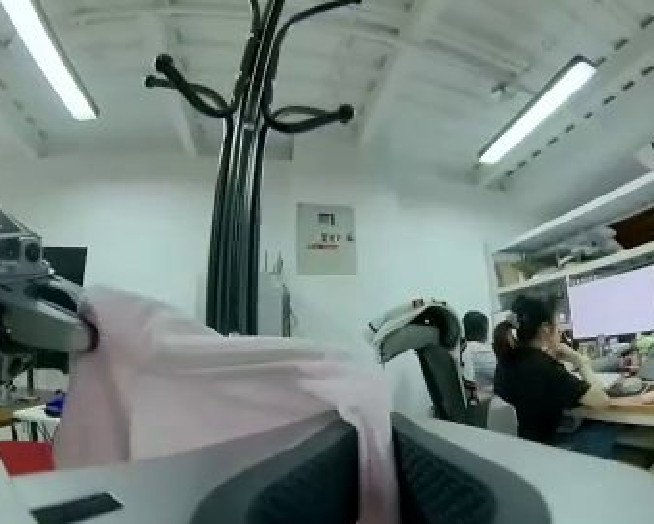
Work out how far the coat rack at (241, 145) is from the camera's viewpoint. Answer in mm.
332
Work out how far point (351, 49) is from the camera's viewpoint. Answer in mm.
1701
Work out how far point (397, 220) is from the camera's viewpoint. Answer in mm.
2428
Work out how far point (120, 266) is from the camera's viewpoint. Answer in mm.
2172
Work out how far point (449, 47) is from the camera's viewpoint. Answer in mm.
1587
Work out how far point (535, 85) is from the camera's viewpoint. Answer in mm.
1727
